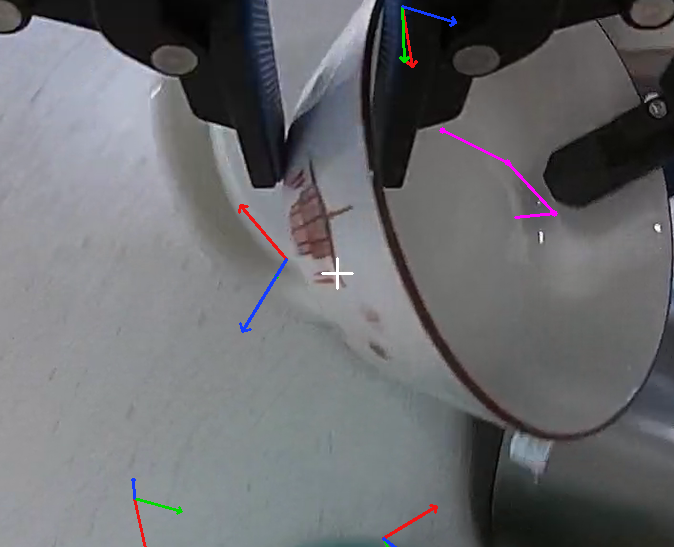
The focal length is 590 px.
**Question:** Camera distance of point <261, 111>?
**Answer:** roughly 97 mm

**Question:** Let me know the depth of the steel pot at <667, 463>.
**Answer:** roughly 237 mm

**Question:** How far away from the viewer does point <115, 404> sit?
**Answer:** roughly 230 mm

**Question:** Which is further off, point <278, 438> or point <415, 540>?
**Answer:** point <415, 540>

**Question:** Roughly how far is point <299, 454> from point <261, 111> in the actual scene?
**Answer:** roughly 225 mm

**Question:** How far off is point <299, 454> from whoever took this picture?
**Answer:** roughly 287 mm

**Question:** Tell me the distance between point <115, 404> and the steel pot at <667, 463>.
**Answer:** roughly 256 mm

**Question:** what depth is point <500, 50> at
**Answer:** roughly 77 mm

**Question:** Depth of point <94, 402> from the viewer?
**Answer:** roughly 224 mm

